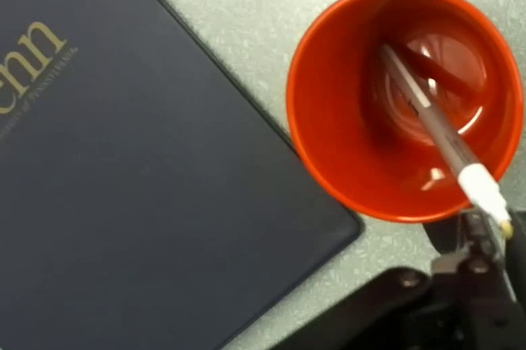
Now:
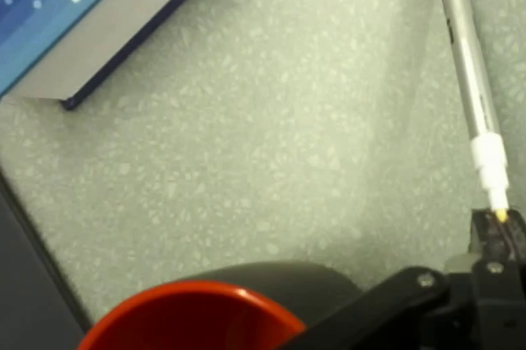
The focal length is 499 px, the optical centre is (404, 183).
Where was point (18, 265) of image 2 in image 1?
[182, 55]
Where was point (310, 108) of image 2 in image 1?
out of view
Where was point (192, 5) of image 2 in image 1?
out of view
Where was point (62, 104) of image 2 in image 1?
out of view
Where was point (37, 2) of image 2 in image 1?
out of view
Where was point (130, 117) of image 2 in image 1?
out of view
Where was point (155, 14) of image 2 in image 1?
out of view
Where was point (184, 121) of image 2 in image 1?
out of view
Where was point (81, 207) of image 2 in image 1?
out of view
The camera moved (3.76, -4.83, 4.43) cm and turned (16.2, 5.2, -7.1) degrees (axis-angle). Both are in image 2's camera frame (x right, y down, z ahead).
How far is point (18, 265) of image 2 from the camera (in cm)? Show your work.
Same point in image 1: (182, 55)
Lens distortion: small
Without the rotation = (182, 55) rotated by (-16.2, -5.2, 7.1) degrees = (145, 167)
Shift in x = 145 - 18 = 127 px
Pixels from centre = 145 - 404 = -259 px
Depth = (focal length · move right - pixels from centre · move ahead) / shift = (499 · 3.76 - (-259) · 4.43) / 127 = (1876.24 - (-1147.37)) / 127 = 3023.61 / 127 = 23.8 cm
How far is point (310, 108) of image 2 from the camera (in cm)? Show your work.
Same point in image 1: out of view, so can't triangulate
Depth ≈ 22.2 cm
